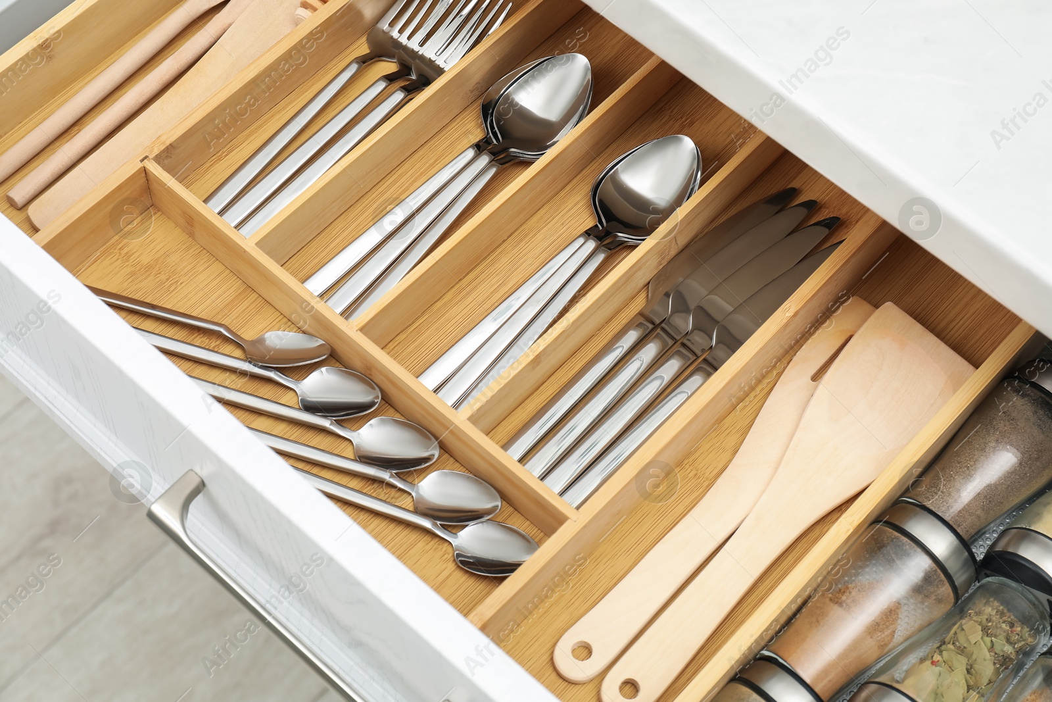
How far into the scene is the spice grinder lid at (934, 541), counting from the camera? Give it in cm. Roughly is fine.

67

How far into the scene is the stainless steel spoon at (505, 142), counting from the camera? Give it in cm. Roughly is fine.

78

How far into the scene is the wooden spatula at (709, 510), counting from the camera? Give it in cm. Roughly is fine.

70

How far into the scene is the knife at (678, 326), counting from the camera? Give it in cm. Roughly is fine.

74

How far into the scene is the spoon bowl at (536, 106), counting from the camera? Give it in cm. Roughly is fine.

78

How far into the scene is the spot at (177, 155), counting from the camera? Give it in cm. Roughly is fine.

75

